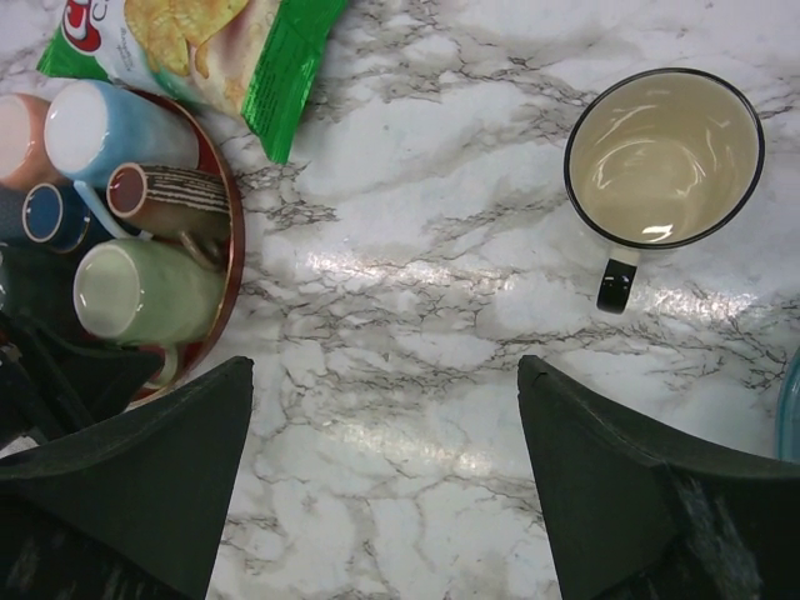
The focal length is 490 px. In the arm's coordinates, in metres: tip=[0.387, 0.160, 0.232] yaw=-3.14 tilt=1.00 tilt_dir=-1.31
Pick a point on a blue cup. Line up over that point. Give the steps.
Blue cup: at (59, 224)
Going straight down, the gripper lands at: (508, 351)
Gap right in the image ≈ -0.347 m
Gap up in the image ≈ 0.107 m
Image right, in the arm's axes = (cos(yaw), sin(yaw)) = (cos(-3.14), sin(-3.14)) = (-1.000, -0.002)
Image up, in the arm's axes = (-sin(yaw), cos(yaw)) = (0.002, -1.000)
Move = gap right · image right + gap up · image up = -0.347 · (-1.000, -0.002) + 0.107 · (0.002, -1.000) = (0.347, -0.106) m
New position = tip + move = (0.387, 0.160) + (0.347, -0.106) = (0.734, 0.054) m
Distance to move = √(0.347² + (-0.106)²) = 0.363 m
Lined up before the move (within 0.02 m)? 0.363 ≥ 0.02, so no
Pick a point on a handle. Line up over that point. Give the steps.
Handle: at (620, 269)
Going straight down, the gripper lands at: (508, 351)
Gap right in the image ≈ 0.073 m
Gap up in the image ≈ 0.044 m
Image right, in the arm's axes = (cos(yaw), sin(yaw)) = (cos(-3.14), sin(-3.14)) = (-1.000, -0.002)
Image up, in the arm's axes = (-sin(yaw), cos(yaw)) = (0.002, -1.000)
Move = gap right · image right + gap up · image up = 0.073 · (-1.000, -0.002) + 0.044 · (0.002, -1.000) = (-0.073, -0.044) m
New position = tip + move = (0.387, 0.160) + (-0.073, -0.044) = (0.314, 0.116) m
Distance to move = √((-0.073)² + (-0.044)²) = 0.085 m
Lined up before the move (within 0.02 m)? 0.085 ≥ 0.02, so no
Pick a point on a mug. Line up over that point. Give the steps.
Mug: at (665, 153)
Going straight down, the gripper lands at: (508, 351)
Gap right in the image ≈ 0.105 m
Gap up in the image ≈ 0.124 m
Image right, in the arm's axes = (cos(yaw), sin(yaw)) = (cos(-3.14), sin(-3.14)) = (-1.000, -0.002)
Image up, in the arm's axes = (-sin(yaw), cos(yaw)) = (0.002, -1.000)
Move = gap right · image right + gap up · image up = 0.105 · (-1.000, -0.002) + 0.124 · (0.002, -1.000) = (-0.105, -0.124) m
New position = tip + move = (0.387, 0.160) + (-0.105, -0.124) = (0.282, 0.036) m
Distance to move = √((-0.105)² + (-0.124)²) = 0.162 m
Lined up before the move (within 0.02 m)? 0.162 ≥ 0.02, so no
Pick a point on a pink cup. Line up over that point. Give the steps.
Pink cup: at (26, 168)
Going straight down, the gripper lands at: (508, 351)
Gap right in the image ≈ -0.380 m
Gap up in the image ≈ 0.157 m
Image right, in the arm's axes = (cos(yaw), sin(yaw)) = (cos(-3.14), sin(-3.14)) = (-1.000, -0.002)
Image up, in the arm's axes = (-sin(yaw), cos(yaw)) = (0.002, -1.000)
Move = gap right · image right + gap up · image up = -0.380 · (-1.000, -0.002) + 0.157 · (0.002, -1.000) = (0.380, -0.156) m
New position = tip + move = (0.387, 0.160) + (0.380, -0.156) = (0.767, 0.004) m
Distance to move = √(0.380² + (-0.156)²) = 0.411 m
Lined up before the move (within 0.02 m)? 0.411 ≥ 0.02, so no
